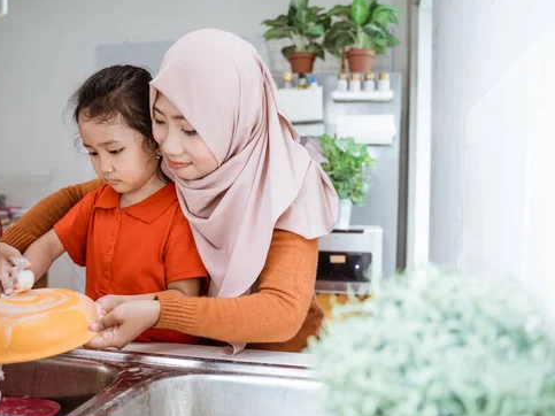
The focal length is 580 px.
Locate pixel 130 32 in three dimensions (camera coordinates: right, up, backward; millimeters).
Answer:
(-1036, 1234, -4060)

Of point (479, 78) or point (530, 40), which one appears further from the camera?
point (479, 78)

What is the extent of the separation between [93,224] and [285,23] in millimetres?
2274

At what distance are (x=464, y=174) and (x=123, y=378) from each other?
68cm

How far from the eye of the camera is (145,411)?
2.74ft

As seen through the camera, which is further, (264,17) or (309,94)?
(264,17)

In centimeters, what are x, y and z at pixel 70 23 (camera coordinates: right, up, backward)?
(-150, 134, -418)

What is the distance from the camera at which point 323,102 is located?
333cm

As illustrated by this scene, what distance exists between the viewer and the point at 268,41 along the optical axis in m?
3.71

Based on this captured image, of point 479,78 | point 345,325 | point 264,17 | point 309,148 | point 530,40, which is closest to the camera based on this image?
point 345,325

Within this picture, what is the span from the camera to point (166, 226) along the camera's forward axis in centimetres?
125

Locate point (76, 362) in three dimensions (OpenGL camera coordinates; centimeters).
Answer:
(-34, -26, -97)

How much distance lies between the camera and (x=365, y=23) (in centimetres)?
316

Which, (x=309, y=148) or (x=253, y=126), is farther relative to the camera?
(x=309, y=148)

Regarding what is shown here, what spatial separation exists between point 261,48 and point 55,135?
1.67 m

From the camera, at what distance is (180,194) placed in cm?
122

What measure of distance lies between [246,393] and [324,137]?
2297 mm

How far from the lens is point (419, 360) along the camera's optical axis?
40 centimetres

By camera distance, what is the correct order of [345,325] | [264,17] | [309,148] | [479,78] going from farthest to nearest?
[264,17] > [309,148] > [479,78] > [345,325]

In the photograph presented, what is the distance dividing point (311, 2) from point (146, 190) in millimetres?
2788

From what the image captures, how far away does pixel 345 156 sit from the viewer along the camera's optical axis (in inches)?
118

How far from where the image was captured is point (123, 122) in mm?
1193

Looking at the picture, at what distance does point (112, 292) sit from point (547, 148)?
3.23 ft
